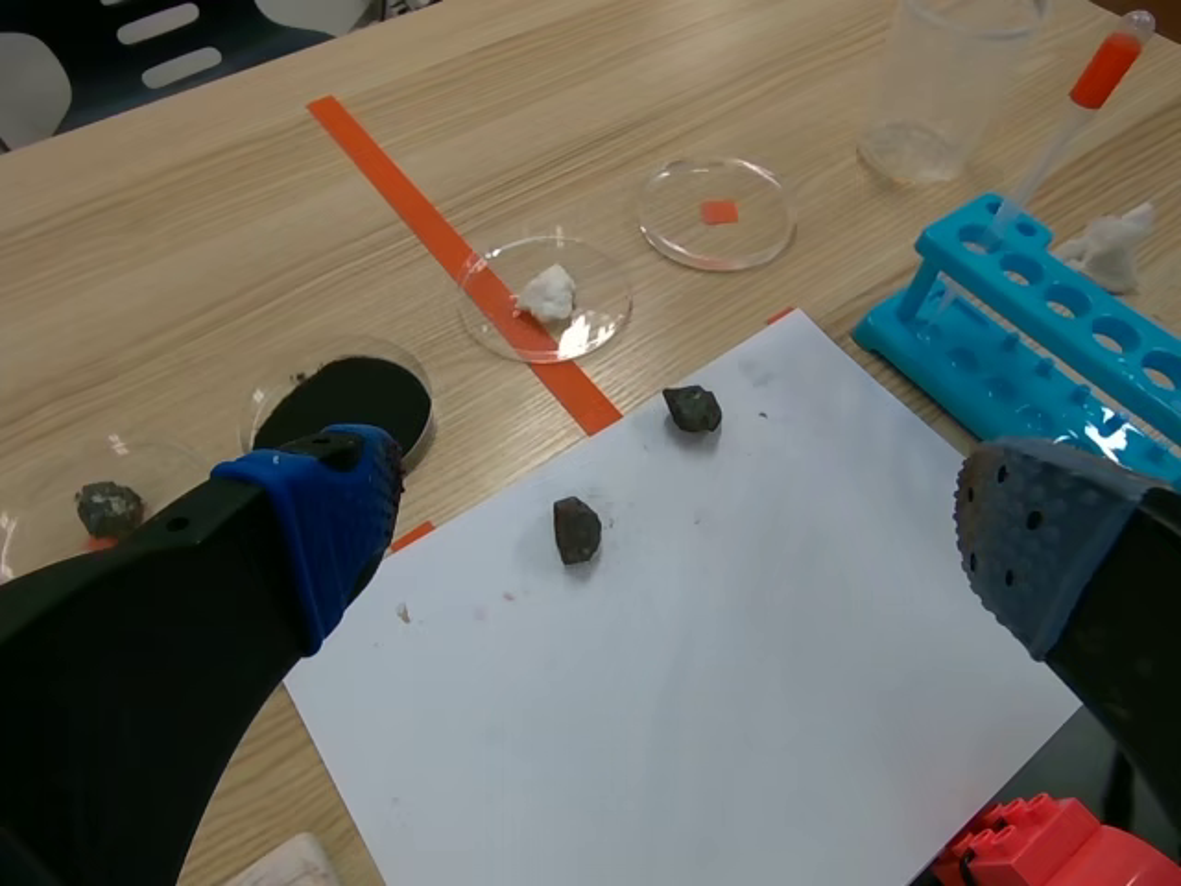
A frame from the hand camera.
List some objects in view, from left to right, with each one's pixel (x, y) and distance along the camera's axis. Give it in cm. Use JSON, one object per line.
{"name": "clear petri dish", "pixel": [41, 526], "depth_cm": 31.2}
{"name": "black chair", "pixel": [104, 74], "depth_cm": 93.6}
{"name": "dark gray rock", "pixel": [107, 510], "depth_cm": 29.4}
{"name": "clear petri dish", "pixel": [310, 388], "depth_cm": 35.1}
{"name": "black powder dish", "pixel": [384, 394], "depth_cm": 34.8}
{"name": "white rock", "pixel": [548, 296], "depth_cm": 36.9}
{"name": "orange tape strip", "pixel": [567, 383], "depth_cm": 35.8}
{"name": "dark gray rock", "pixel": [576, 526], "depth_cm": 29.6}
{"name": "clear petri dish", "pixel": [604, 303], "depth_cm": 38.6}
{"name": "dark gray rock", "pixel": [692, 408], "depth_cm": 33.0}
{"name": "red plastic block", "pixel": [718, 211], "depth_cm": 42.4}
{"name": "clear petri dish", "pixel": [722, 215], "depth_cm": 42.2}
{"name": "white paper sheet", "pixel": [759, 650], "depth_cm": 28.8}
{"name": "clear plastic cup", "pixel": [949, 65], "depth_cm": 38.5}
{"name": "blue test tube rack", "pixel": [980, 371], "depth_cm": 34.9}
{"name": "white rock", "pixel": [1106, 250], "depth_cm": 38.6}

